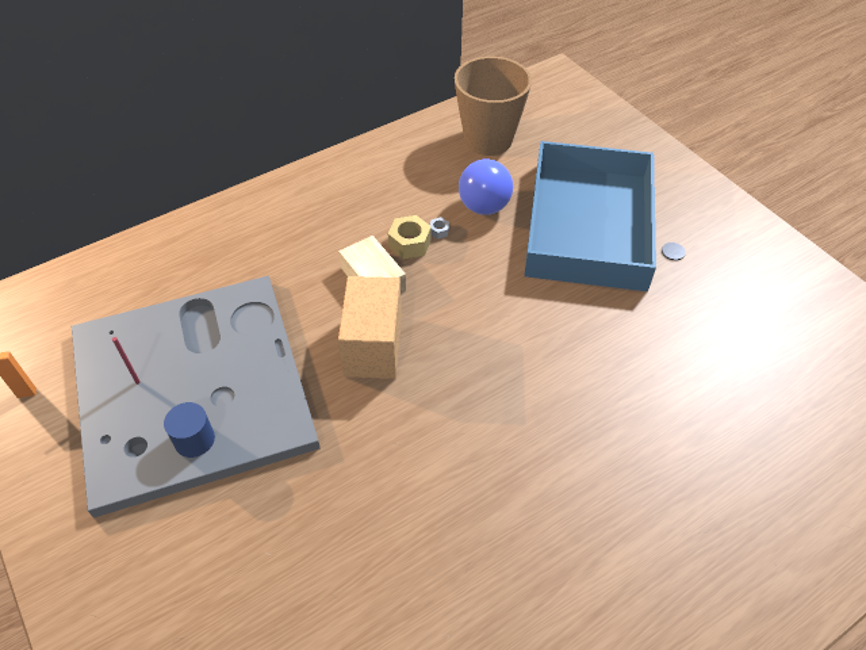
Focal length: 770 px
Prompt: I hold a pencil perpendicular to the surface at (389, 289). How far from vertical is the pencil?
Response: 0 deg.

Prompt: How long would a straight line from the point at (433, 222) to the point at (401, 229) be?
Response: 3.5 cm.

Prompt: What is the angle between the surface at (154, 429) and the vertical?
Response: 90 deg.

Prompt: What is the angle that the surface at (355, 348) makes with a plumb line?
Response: 0 deg.

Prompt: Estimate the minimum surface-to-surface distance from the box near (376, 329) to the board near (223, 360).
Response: 3.8 cm.

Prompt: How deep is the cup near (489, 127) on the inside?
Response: 7.6 cm.

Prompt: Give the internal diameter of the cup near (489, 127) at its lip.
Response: 7.6 cm.

